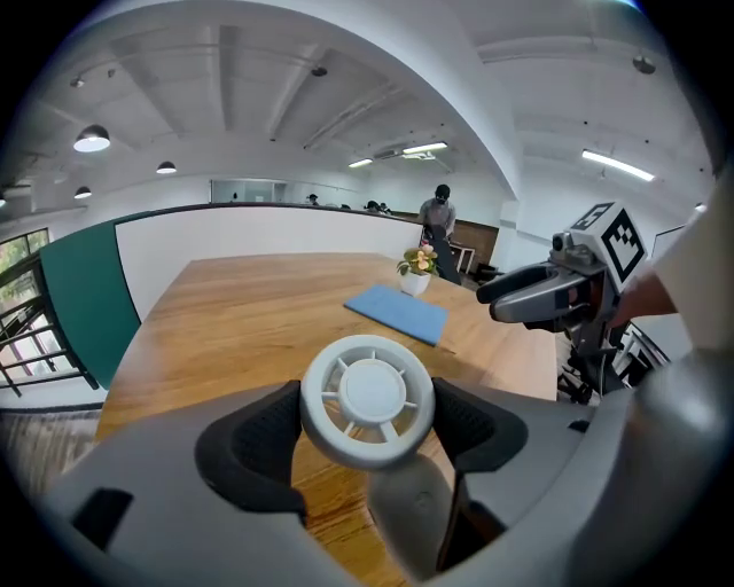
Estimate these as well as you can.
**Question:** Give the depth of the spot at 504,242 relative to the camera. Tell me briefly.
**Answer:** 3.26 m, roughly.

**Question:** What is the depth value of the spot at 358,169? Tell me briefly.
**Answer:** Roughly 5.30 m.

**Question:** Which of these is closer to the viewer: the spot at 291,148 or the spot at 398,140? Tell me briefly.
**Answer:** Should be the spot at 398,140.

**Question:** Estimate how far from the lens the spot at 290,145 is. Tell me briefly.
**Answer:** Roughly 4.18 m from the viewpoint.

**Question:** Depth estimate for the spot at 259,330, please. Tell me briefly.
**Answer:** Roughly 0.27 m from the viewpoint.

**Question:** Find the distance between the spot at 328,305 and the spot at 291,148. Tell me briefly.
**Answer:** About 6.46 m, straight-line.

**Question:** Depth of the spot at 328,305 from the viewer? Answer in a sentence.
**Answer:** The spot at 328,305 sits about 0.39 m away.

